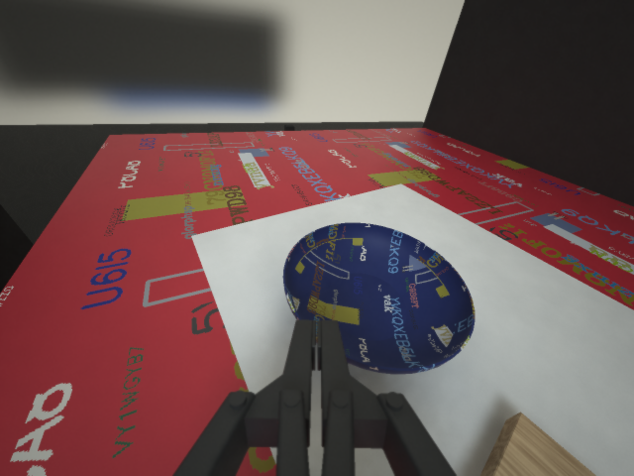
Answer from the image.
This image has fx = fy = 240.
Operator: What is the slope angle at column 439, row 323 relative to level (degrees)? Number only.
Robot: 37
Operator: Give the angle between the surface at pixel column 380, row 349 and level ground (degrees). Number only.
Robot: 28
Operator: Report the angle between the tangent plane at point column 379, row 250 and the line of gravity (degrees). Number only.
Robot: 50
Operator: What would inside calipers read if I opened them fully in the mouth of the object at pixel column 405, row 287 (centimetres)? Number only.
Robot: 13.8
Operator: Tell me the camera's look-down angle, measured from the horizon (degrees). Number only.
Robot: 38
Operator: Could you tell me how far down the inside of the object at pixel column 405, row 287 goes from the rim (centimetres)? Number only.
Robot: 3.4
